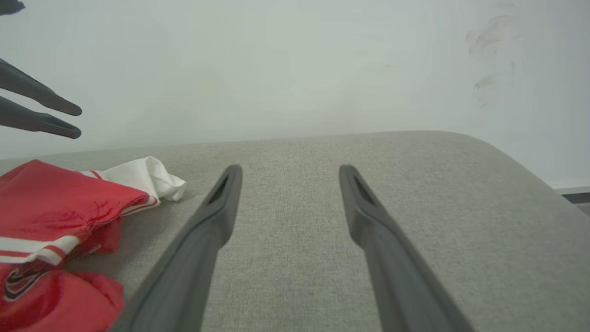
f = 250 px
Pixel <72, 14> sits 0.437 metres from the camera.
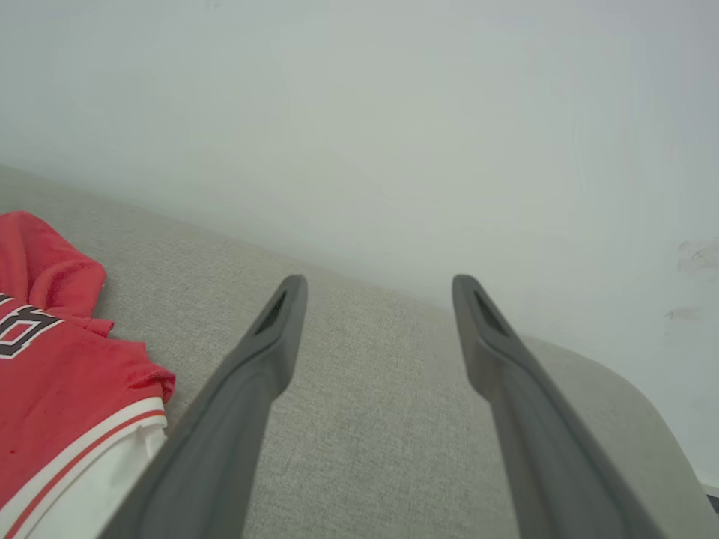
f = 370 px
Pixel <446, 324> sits 0.399 metres from the camera.
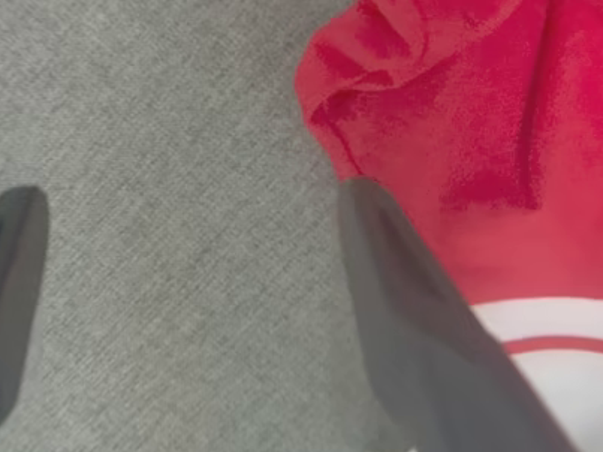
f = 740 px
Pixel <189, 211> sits 0.192 metres from the camera.
